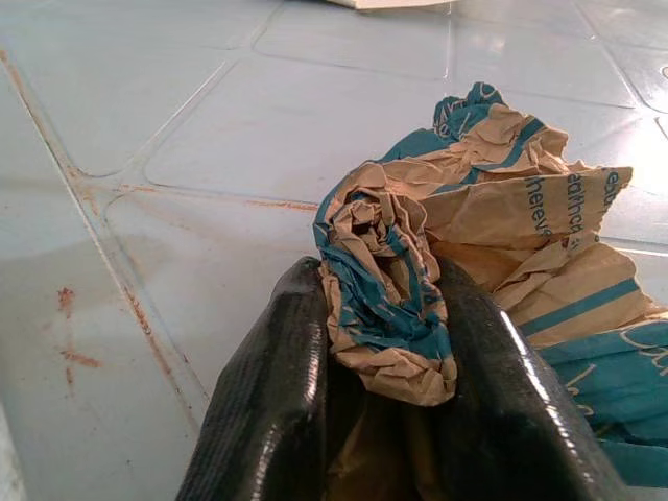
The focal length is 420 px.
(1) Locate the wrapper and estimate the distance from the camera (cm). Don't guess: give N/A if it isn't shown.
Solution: (491, 208), 9.6 centimeters
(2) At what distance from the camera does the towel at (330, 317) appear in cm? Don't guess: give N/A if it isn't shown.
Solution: N/A
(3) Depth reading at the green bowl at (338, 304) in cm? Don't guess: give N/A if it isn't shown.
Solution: N/A
